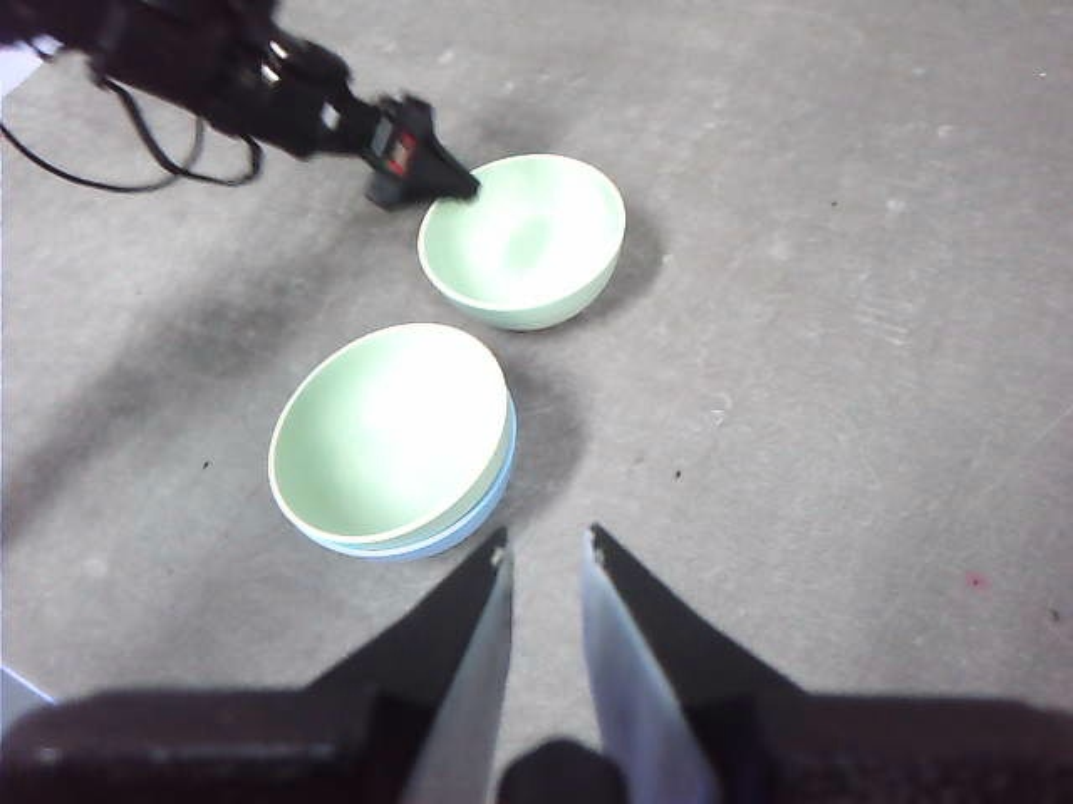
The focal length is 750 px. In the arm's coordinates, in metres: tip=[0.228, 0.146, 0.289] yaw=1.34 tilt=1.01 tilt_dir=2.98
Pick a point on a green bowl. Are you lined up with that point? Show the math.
Green bowl: at (523, 255)
Where the gripper would land if it went straight down: (605, 801)
Offset right in the picture ~ -0.046 m
Offset up in the picture ~ 0.346 m
Picture right, in the arm's axes = (cos(yaw), sin(yaw)) = (cos(1.34), sin(1.34)) = (0.229, 0.973)
Picture up, in the arm's axes = (-sin(yaw), cos(yaw)) = (-0.973, 0.229)
Move = offset right * picture right + offset up * picture up = -0.046 * (0.229, 0.973) + 0.346 * (-0.973, 0.229) = (-0.347, 0.034) m
Goal = tip + move = (0.228, 0.146) + (-0.347, 0.034) = (-0.119, 0.180) m
Distance to move = sqrt((-0.347)**2 + 0.034**2) = 0.349 m
Lined up (within 0.02 m)? 0.349 >= 0.02, so no
